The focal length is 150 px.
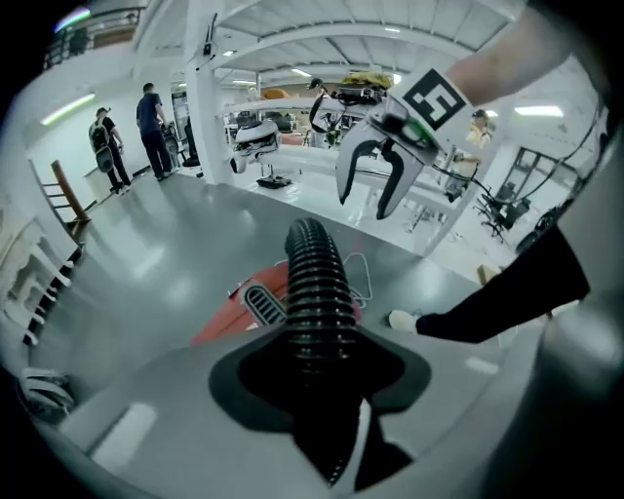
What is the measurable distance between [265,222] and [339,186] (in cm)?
88.8

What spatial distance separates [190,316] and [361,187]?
2101 millimetres

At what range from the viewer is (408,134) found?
0.135 meters

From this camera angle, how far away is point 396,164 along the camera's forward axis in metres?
0.174

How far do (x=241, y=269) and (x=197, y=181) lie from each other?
1.596 metres

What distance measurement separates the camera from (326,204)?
1.419 meters

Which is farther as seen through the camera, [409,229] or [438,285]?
[409,229]

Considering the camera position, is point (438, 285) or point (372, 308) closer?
point (372, 308)

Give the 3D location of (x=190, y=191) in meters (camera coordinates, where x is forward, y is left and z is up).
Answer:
(1.270, 1.383, 0.631)

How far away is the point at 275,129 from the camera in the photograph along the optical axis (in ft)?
3.428

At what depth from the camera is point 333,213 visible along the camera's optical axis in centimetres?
130.5

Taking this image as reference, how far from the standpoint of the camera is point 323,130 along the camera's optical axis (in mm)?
672

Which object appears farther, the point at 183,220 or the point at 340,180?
the point at 183,220

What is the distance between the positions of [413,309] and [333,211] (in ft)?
3.305

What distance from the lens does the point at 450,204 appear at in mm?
694

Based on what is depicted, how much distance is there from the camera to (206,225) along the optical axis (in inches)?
36.44

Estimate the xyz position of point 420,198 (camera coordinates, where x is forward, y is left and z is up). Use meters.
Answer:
(0.717, -0.594, 0.289)
